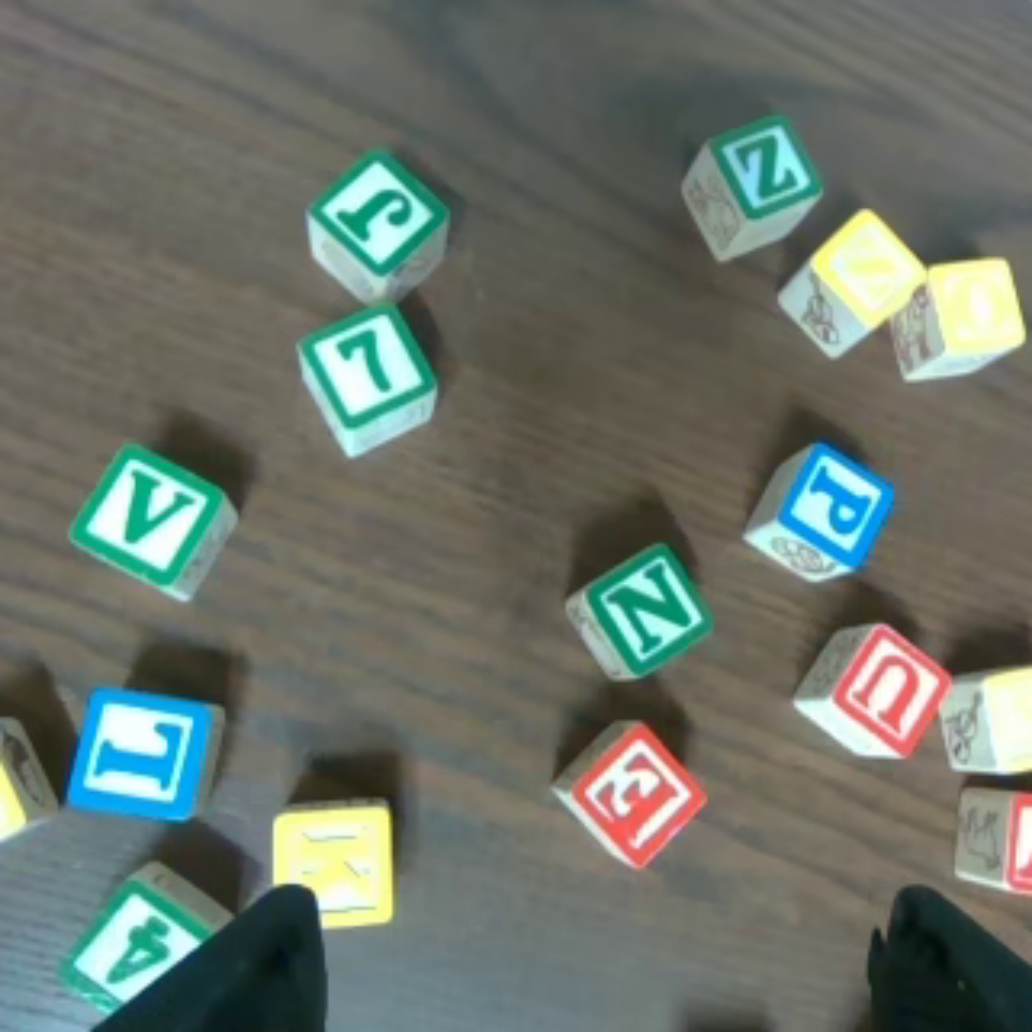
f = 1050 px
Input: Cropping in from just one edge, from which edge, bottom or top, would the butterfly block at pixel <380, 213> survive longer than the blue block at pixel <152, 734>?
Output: bottom
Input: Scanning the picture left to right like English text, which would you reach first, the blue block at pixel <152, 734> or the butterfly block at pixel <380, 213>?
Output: the blue block
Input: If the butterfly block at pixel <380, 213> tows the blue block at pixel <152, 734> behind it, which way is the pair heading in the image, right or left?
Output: right
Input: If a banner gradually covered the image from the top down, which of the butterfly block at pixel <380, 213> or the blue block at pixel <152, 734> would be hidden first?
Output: the butterfly block
